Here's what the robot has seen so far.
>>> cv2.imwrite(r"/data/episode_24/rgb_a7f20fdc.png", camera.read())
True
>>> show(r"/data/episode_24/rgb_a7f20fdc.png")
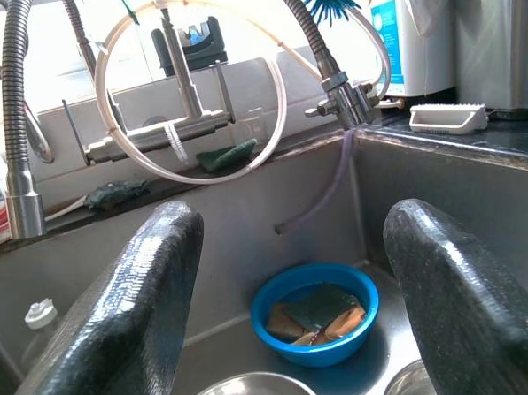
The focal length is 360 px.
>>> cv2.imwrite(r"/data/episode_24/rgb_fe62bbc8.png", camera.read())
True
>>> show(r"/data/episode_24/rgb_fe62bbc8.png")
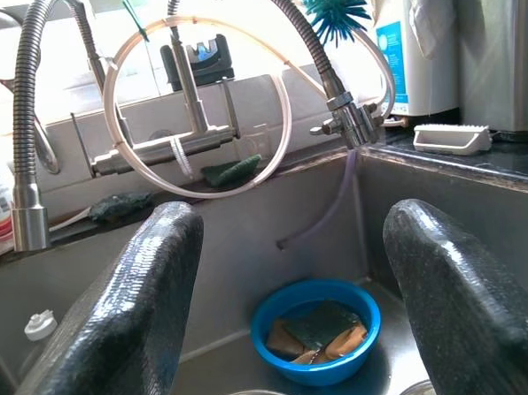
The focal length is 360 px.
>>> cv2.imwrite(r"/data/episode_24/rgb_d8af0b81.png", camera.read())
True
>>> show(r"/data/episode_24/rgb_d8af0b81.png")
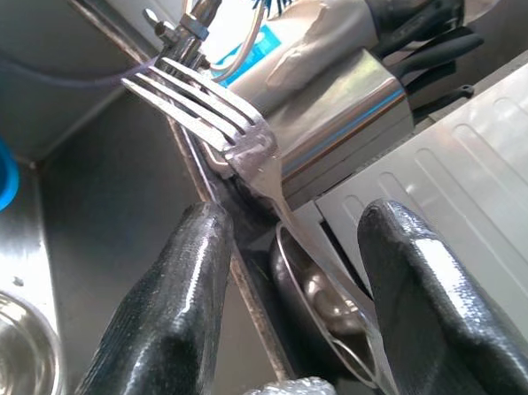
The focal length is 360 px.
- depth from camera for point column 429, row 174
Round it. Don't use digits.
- sixty-four centimetres
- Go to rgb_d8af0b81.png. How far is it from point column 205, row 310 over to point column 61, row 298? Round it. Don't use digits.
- thirty-nine centimetres
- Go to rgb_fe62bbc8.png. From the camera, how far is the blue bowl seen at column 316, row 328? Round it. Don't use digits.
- forty-five centimetres
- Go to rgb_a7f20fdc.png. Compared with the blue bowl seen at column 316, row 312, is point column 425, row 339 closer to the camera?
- yes
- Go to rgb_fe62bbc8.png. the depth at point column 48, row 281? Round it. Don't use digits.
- forty-one centimetres
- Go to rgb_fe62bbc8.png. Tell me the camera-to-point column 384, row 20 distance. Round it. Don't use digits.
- forty-four centimetres
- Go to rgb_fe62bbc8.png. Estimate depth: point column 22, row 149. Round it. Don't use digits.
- twenty-six centimetres
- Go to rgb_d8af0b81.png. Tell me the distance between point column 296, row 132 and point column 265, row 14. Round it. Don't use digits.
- fourteen centimetres
